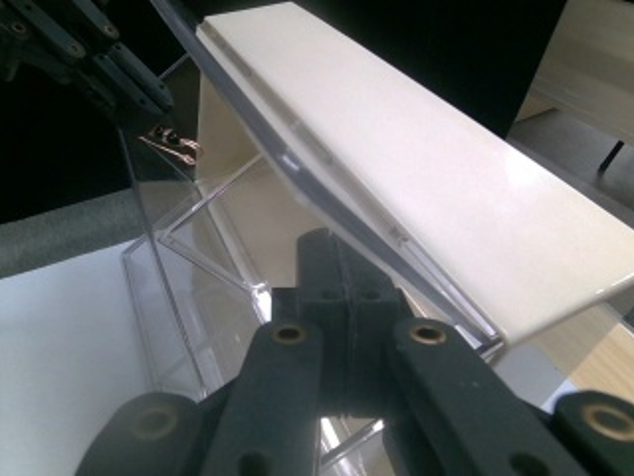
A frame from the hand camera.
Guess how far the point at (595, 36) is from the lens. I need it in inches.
51 inches
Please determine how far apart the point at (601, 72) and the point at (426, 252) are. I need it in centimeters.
152 centimeters
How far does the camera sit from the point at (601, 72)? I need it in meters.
1.32 meters
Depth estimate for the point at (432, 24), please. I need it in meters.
1.15 meters
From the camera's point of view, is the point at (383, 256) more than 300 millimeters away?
no
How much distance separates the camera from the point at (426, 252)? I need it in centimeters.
13 centimeters
